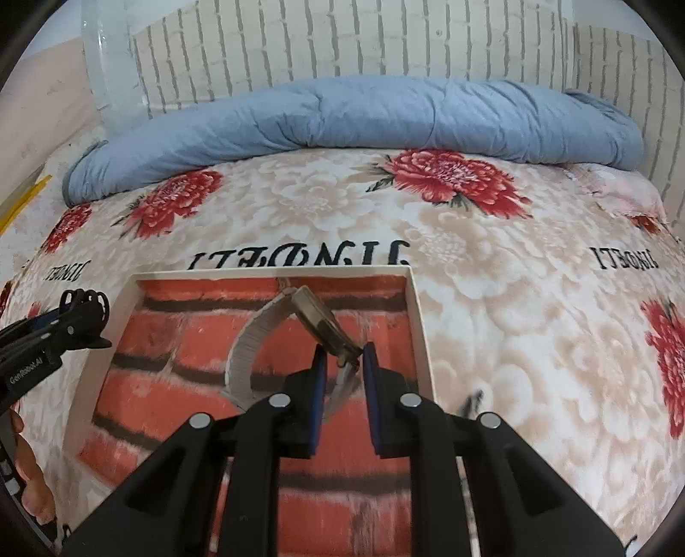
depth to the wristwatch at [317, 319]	10.9 centimeters
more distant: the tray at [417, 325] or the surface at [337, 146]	the surface at [337, 146]
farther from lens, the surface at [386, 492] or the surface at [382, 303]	the surface at [382, 303]
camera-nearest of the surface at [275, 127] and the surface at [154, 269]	the surface at [154, 269]
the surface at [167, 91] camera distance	67.6 centimeters
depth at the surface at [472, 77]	66.7 centimeters
